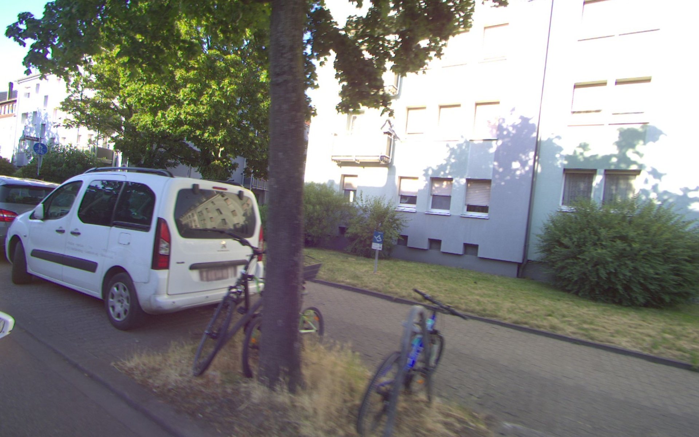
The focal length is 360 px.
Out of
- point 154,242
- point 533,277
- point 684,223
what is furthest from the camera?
point 533,277

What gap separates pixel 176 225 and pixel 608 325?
702 cm

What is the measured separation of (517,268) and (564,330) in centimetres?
677

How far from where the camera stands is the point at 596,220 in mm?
9691

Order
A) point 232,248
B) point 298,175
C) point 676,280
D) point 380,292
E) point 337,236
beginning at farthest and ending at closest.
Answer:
1. point 337,236
2. point 676,280
3. point 380,292
4. point 232,248
5. point 298,175

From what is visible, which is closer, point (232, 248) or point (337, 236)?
point (232, 248)

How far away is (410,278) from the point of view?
8.95 meters

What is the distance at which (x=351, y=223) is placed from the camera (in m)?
14.0

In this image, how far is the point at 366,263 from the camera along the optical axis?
1101 cm

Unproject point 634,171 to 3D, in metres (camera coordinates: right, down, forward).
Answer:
(8.83, -1.69, 11.20)

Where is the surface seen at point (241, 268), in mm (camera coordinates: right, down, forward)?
(-1485, 530, 4890)

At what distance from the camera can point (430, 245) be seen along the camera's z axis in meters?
14.1

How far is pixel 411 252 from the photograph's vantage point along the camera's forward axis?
47.1 feet

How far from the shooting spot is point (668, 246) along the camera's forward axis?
8.62 metres

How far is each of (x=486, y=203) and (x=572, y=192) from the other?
2749 millimetres

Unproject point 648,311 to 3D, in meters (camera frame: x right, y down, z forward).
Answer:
(6.70, 1.79, 8.09)

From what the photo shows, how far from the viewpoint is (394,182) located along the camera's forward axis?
48.3 feet

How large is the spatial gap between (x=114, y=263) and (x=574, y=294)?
1023 cm

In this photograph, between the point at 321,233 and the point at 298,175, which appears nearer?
the point at 298,175

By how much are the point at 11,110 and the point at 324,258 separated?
2075 inches

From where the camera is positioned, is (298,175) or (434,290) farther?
(434,290)

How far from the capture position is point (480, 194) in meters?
13.2

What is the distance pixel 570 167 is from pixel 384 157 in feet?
21.5
